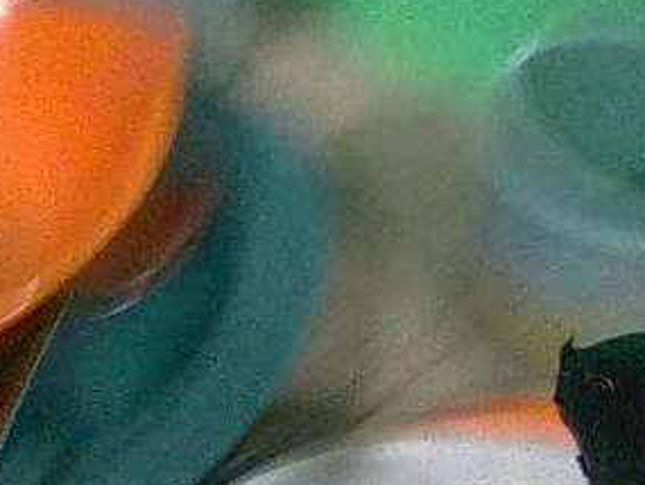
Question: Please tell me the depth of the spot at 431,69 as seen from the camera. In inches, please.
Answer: 13.4

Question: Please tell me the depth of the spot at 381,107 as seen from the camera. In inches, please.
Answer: 13.9

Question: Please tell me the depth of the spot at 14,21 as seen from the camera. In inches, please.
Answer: 12.0

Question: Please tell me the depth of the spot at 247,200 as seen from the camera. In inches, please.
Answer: 11.3

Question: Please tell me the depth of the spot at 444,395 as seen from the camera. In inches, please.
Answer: 9.9

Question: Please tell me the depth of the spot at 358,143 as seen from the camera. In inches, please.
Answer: 13.5

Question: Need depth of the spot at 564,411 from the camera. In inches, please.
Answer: 4.0

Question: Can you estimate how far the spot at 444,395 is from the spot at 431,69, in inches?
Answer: 5.4

